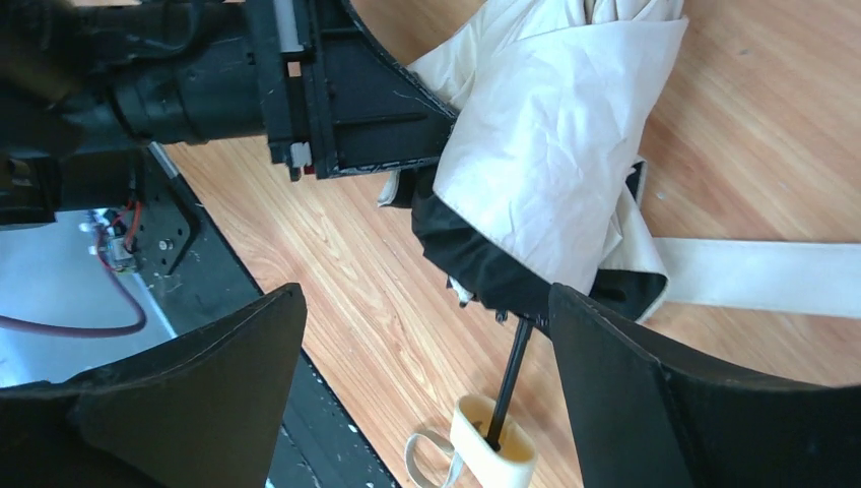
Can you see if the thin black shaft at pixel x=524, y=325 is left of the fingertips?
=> Nope.
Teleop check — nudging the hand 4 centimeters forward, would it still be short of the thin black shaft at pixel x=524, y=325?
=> Nope.
